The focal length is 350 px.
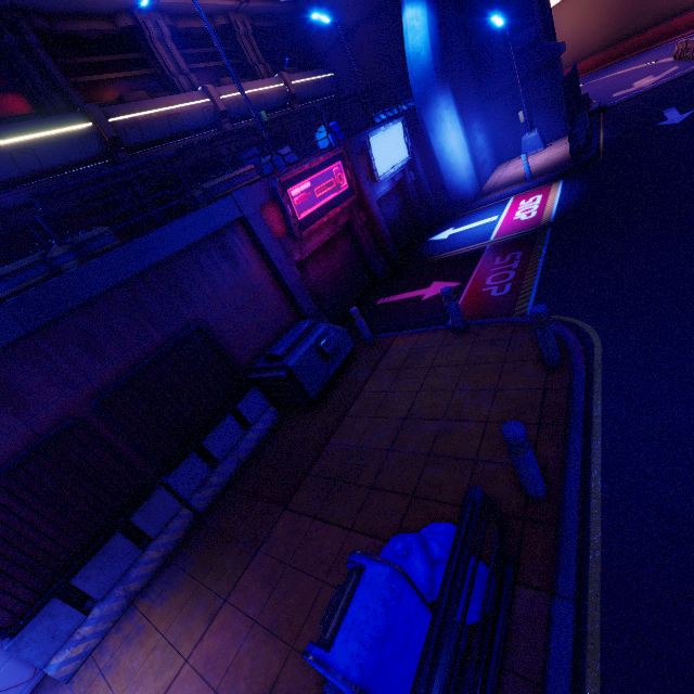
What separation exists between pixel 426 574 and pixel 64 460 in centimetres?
540

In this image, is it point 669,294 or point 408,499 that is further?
point 669,294

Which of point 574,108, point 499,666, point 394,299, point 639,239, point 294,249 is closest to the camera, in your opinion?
point 499,666

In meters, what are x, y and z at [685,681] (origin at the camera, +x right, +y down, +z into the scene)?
(2.51, 2.48, 2.57)

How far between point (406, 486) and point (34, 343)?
20.1 feet

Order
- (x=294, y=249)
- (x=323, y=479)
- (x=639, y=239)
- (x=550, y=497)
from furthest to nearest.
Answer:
(x=294, y=249) > (x=639, y=239) > (x=323, y=479) > (x=550, y=497)

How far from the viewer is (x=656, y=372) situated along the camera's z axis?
187 inches

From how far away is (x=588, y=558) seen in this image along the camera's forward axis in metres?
3.43

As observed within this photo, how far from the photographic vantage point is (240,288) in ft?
27.5

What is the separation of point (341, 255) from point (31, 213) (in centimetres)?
935

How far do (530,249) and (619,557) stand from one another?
8225 mm

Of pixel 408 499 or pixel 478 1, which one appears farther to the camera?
pixel 478 1

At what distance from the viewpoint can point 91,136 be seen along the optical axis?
10602 millimetres

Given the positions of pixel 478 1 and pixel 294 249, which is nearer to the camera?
pixel 294 249

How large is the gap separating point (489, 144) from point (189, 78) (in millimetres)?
15027

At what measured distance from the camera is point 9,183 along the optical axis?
30.9ft

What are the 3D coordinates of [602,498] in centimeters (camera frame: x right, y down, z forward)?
(280, 166, 381)

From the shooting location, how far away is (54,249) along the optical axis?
5.95 meters

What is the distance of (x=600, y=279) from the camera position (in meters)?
7.04

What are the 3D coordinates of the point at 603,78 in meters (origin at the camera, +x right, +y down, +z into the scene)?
(22.26, -23.30, 30.12)

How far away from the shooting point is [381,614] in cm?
266

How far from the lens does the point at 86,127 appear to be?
10523mm

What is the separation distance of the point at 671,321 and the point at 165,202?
15359 millimetres
